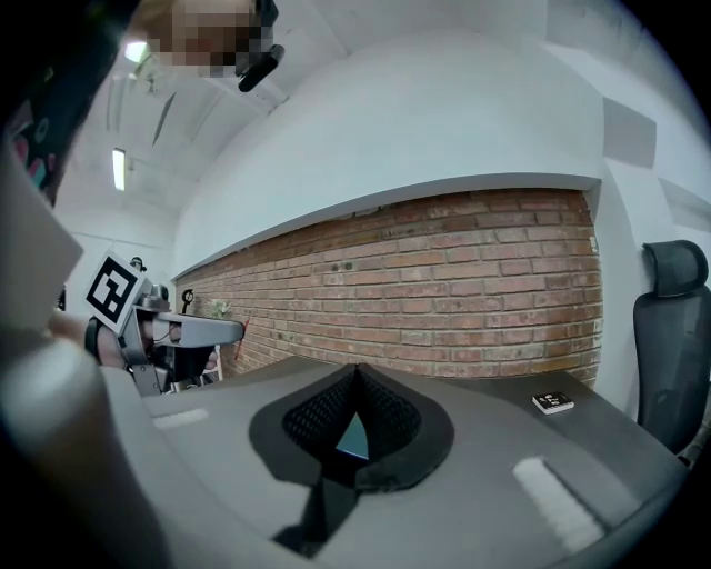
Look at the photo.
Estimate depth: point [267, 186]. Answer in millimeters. 846 millimeters
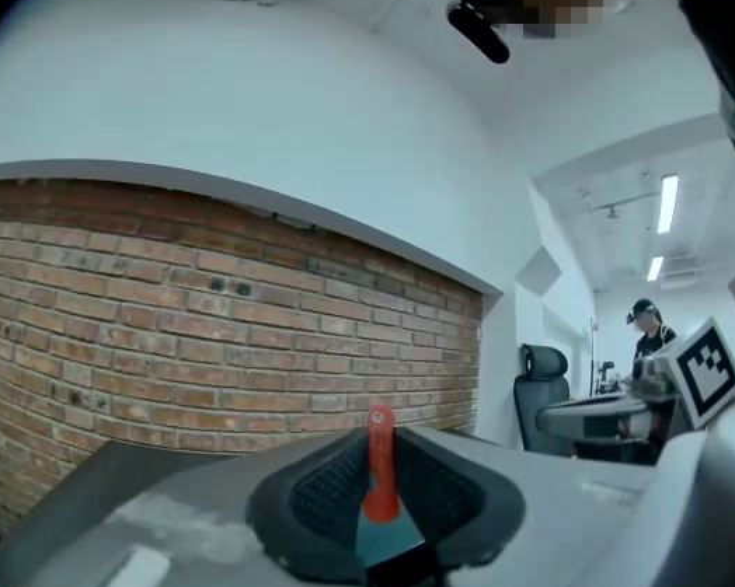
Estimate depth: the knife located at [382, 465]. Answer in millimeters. 88 millimeters
